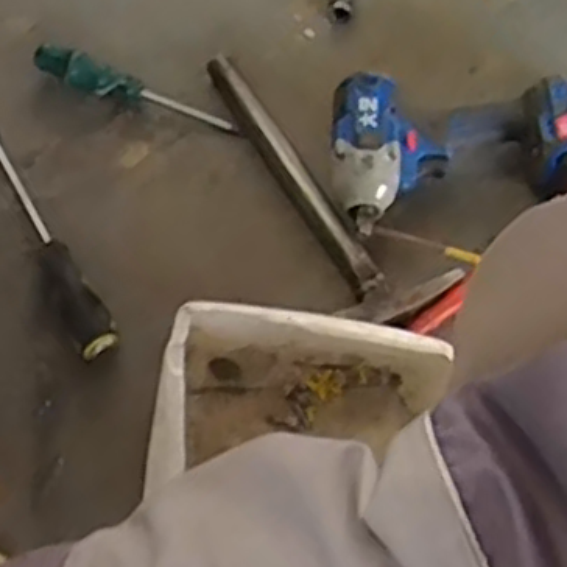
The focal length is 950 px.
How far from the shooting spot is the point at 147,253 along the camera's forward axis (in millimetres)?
766

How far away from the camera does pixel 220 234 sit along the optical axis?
768 millimetres

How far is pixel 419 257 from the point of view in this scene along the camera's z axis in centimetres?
74.4

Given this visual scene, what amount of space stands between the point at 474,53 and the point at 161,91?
286mm

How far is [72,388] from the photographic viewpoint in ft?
2.309

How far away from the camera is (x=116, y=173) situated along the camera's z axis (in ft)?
2.609

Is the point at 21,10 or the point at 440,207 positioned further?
the point at 21,10

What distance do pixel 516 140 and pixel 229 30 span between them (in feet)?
0.918

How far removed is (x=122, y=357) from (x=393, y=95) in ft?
0.974

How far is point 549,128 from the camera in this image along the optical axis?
2.446 ft

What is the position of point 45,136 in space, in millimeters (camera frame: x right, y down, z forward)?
(-205, -127, 810)

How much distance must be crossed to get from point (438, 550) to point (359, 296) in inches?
18.58

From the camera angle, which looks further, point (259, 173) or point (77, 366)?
point (259, 173)

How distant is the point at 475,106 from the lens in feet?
2.703

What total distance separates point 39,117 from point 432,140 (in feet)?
1.109

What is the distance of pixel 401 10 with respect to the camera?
872 millimetres

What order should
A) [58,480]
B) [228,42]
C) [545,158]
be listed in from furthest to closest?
1. [228,42]
2. [545,158]
3. [58,480]

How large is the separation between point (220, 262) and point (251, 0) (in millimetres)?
281

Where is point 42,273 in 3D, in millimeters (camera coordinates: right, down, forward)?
(-188, -8, 734)

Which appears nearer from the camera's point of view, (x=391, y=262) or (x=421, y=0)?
(x=391, y=262)

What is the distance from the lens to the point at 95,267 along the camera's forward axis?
0.749 metres

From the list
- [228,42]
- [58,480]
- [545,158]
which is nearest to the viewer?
[58,480]

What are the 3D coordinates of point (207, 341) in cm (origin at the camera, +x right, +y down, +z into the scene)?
(-5.5, 4.2, 69.0)
